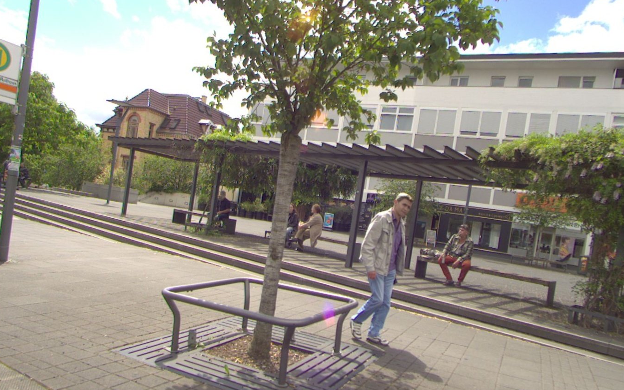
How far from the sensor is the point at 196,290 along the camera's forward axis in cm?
700

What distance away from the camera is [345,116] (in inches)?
190

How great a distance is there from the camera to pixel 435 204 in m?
32.9

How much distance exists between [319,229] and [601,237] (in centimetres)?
661

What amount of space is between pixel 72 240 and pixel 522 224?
27.6m

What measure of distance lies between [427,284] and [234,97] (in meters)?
6.22

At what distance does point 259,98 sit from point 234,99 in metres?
0.55

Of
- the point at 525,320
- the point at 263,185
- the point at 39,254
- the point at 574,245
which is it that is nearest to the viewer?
the point at 525,320

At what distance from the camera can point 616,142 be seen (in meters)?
7.11

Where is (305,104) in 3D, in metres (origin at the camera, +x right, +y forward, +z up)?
(-0.06, 4.09, 0.77)

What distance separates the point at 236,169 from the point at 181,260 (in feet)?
20.5

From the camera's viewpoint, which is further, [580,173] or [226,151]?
[226,151]

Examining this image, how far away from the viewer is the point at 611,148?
700 centimetres

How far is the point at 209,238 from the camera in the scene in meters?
12.4

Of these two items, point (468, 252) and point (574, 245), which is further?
point (574, 245)

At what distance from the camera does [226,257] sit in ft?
33.2

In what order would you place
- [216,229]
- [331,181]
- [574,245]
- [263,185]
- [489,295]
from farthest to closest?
[574,245], [263,185], [331,181], [216,229], [489,295]

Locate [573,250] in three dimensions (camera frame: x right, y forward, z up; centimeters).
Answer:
(1663, 2904, -342)

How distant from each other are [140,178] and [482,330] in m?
34.7

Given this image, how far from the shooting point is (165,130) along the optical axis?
45.7m

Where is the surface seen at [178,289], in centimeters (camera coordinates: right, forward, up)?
(-204, 686, -139)

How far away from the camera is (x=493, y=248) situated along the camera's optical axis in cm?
3439

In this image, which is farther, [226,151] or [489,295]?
[226,151]
